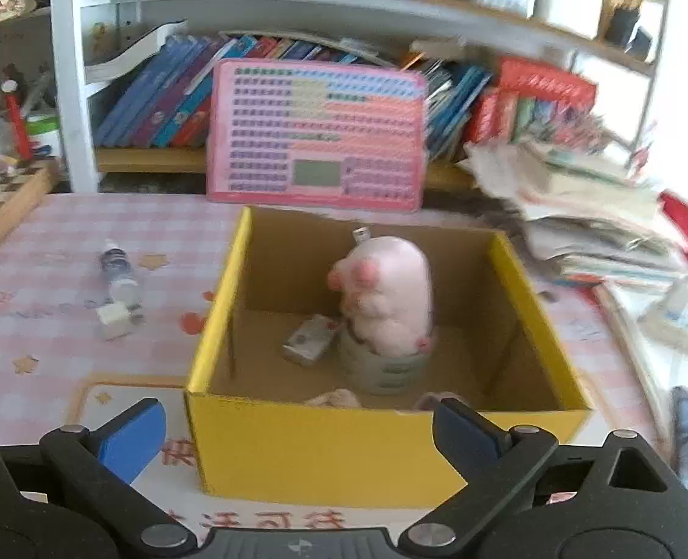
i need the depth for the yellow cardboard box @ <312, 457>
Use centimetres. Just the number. 25.7
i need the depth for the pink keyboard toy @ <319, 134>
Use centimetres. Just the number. 65.5
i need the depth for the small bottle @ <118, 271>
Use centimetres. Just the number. 44.2
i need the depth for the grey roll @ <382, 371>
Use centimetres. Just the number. 37.8
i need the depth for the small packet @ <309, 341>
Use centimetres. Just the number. 41.8
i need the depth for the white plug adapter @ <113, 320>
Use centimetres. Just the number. 39.2
